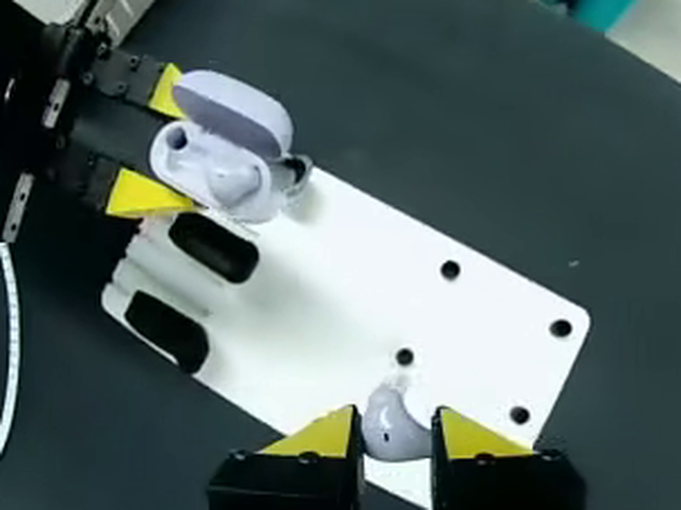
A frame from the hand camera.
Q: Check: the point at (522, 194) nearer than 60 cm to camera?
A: yes
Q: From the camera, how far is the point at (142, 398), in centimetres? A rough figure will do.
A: 30 cm.
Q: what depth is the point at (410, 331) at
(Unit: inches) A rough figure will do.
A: It's 11 in away.
